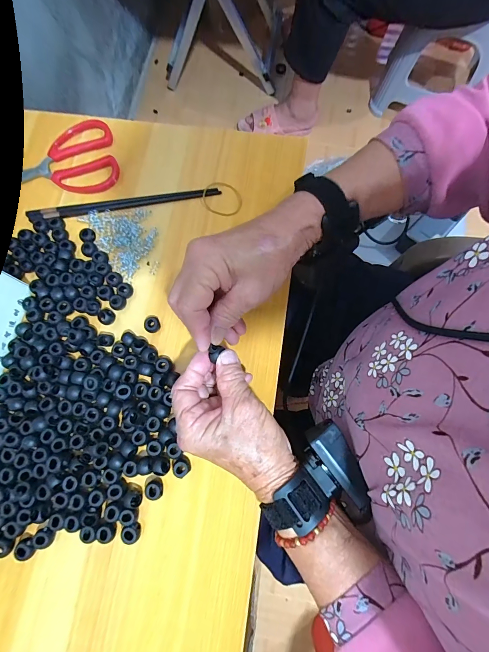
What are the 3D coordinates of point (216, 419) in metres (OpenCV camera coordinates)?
(-0.024, 0.077, 0.255)

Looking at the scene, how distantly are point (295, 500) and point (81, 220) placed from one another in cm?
38.2

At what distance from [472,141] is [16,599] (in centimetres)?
56.1

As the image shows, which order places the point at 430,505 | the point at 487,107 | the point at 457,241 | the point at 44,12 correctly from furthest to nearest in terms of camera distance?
the point at 44,12
the point at 457,241
the point at 487,107
the point at 430,505

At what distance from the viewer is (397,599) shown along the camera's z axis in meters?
0.212

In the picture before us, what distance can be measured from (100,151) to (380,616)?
543 mm

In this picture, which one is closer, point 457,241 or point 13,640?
point 13,640

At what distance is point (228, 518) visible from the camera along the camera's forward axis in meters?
0.302

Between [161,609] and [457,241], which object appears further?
[457,241]

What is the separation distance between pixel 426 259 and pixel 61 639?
55.0cm

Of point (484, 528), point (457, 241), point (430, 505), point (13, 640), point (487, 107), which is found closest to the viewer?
point (484, 528)

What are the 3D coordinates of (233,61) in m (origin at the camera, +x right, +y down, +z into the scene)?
(-0.039, -0.962, 1.120)

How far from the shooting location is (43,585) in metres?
0.283

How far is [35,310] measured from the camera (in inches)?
13.52

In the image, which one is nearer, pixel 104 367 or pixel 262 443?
pixel 262 443

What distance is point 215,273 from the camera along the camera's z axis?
234 mm

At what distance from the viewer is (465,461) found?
0.169 meters

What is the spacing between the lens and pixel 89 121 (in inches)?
15.95

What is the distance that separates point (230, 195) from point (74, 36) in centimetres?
79.8

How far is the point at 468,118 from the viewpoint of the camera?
0.787 ft

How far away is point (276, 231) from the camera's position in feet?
0.793

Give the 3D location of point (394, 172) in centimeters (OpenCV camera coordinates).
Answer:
(12.3, -12.6, 25.3)

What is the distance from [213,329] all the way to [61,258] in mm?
219
